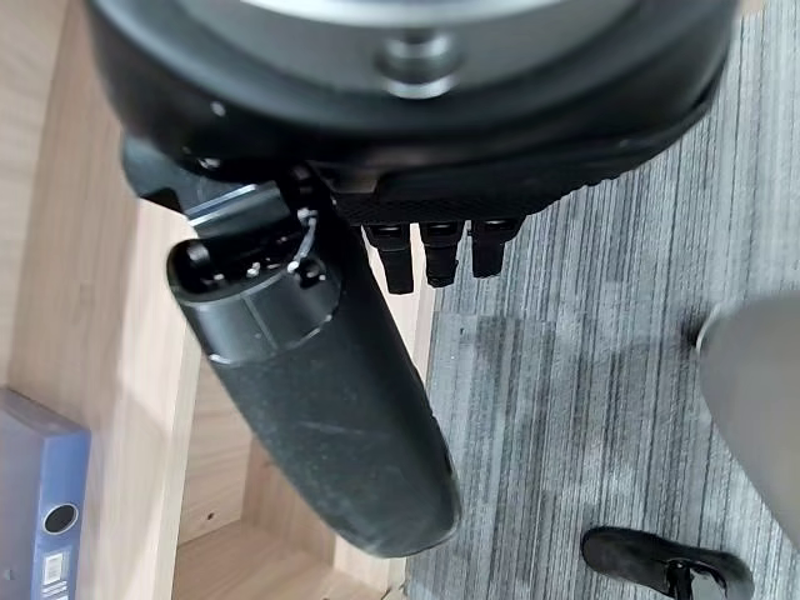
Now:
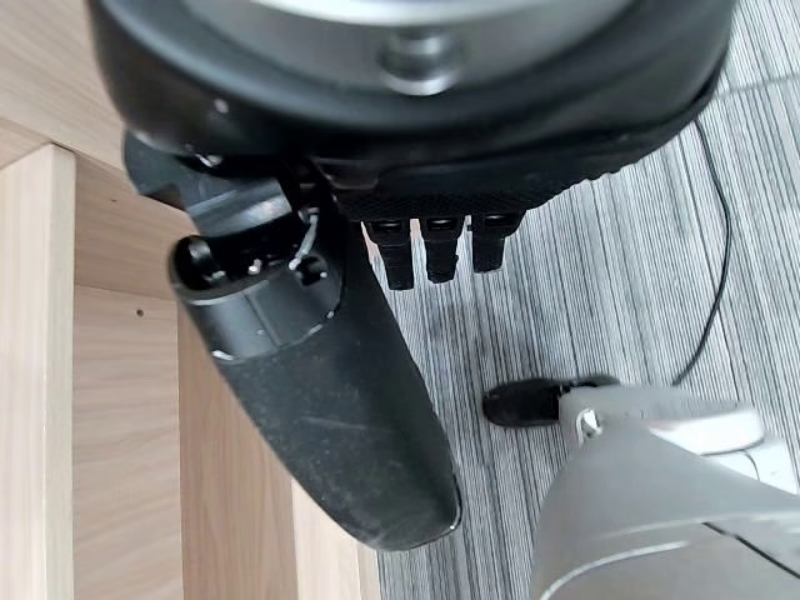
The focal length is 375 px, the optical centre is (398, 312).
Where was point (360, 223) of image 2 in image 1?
on the gripper
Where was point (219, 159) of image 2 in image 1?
on the gripper
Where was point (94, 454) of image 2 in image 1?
hidden
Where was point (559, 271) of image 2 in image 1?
hidden
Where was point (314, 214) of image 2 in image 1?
on the gripper
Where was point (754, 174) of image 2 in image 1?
out of view
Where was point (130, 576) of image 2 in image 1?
hidden
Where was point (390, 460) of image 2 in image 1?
on the gripper
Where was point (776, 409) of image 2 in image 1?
out of view
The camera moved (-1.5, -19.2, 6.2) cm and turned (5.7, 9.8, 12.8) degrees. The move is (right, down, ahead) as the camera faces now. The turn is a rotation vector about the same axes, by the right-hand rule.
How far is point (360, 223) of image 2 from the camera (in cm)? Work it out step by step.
In image 1: it moves with the camera, so can't triangulate
Estimated depth ≈ 8.1 cm
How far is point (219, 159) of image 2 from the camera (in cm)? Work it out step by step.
In image 1: it moves with the camera, so can't triangulate
Estimated depth ≈ 6.0 cm
